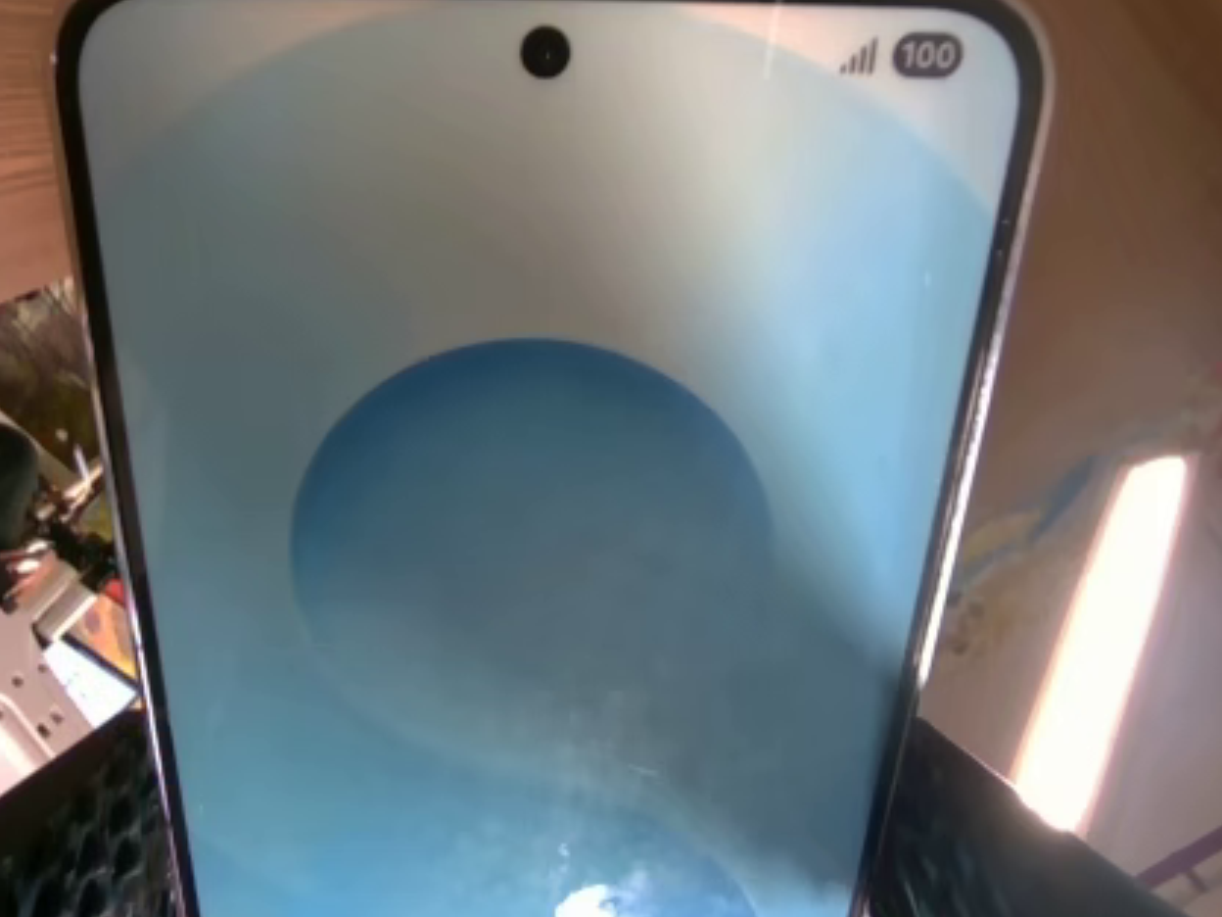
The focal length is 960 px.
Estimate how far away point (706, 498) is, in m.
0.08
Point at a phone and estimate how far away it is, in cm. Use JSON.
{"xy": [544, 239], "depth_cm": 7.1}
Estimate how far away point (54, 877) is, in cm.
7.0
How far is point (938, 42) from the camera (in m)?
0.07
